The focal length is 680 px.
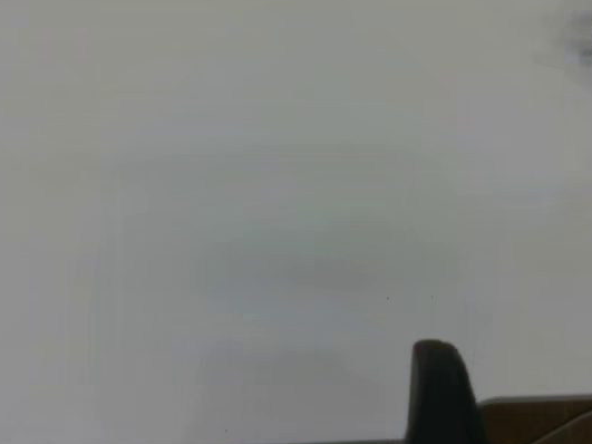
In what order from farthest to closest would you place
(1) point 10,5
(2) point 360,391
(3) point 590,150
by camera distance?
(1) point 10,5 → (3) point 590,150 → (2) point 360,391

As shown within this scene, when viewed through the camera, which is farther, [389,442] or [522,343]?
[522,343]

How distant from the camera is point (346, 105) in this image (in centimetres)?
55.7

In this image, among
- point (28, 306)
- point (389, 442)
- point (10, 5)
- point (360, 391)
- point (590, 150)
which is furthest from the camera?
point (10, 5)

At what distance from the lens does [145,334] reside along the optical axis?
1.563 ft

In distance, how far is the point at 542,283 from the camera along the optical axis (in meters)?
0.481

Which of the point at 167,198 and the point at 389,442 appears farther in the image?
the point at 167,198

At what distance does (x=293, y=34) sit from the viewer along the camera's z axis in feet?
1.949

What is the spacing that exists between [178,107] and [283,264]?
0.543ft

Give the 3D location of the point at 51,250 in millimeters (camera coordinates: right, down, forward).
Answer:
(-178, 21, 509)

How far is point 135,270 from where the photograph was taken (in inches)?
19.64

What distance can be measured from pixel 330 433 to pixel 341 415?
0.013 m

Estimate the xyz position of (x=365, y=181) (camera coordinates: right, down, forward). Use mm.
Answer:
(53, -31, 525)

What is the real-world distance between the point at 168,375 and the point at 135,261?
0.294 feet

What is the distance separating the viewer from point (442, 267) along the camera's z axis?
1.606ft

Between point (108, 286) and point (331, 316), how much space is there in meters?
0.161

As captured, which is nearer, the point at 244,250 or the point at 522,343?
the point at 522,343

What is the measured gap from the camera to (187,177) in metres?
0.532

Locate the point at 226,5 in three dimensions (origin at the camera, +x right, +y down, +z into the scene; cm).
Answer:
(-6.1, -19.2, 61.2)

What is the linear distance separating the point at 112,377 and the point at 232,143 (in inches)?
7.86

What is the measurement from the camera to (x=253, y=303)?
483 mm

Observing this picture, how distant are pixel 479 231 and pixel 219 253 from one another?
0.193 meters

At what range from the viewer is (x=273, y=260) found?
1.633 feet
